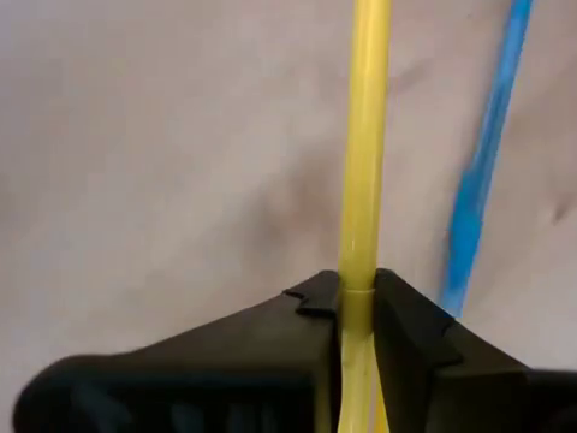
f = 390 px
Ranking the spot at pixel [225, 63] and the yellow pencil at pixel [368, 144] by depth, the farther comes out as the spot at pixel [225, 63].
